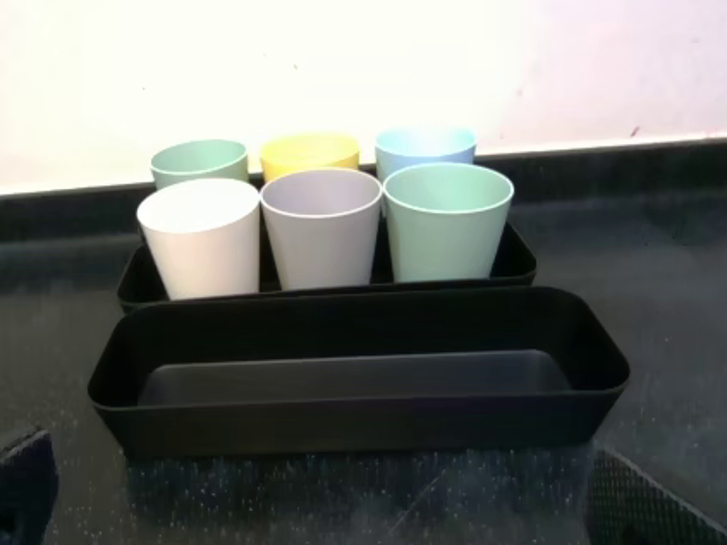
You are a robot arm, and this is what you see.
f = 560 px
A ruler laid along the empty black tray at (353, 375) would read about 26.8 centimetres.
